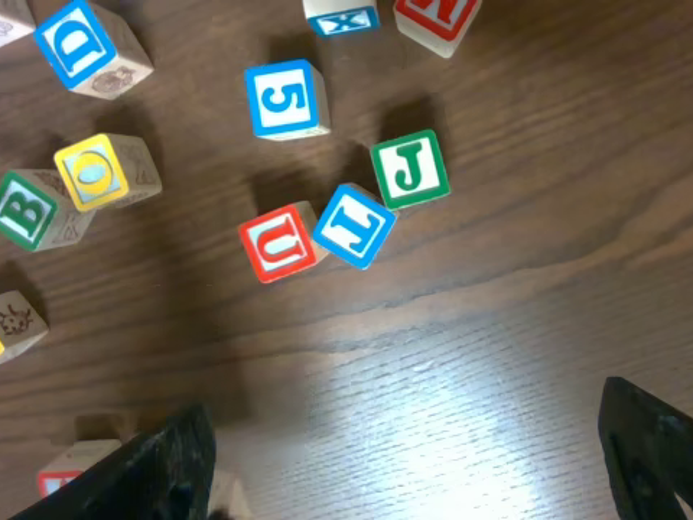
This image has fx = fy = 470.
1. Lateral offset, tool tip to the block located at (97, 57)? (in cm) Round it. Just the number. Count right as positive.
-13
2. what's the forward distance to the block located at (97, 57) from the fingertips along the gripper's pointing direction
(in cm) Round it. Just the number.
16
